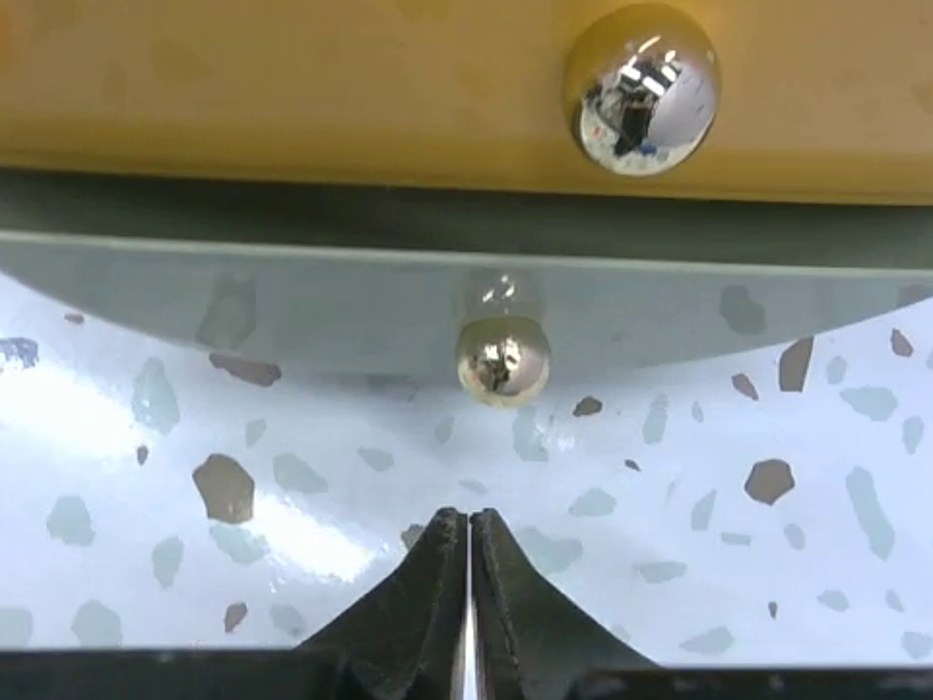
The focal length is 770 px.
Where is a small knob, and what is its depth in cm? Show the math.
Location: (503, 350)
Endpoints: (458, 361), (549, 361)
Span in pixels = 549 - 458 = 91 px
Physical span ~ 2.1 cm
Distance = focal length * physical span / span in pixels = 770 * 2.1 / 91 = 17.8 cm
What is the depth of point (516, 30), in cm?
10.7
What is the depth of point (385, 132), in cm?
12.7
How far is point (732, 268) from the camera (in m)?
0.157
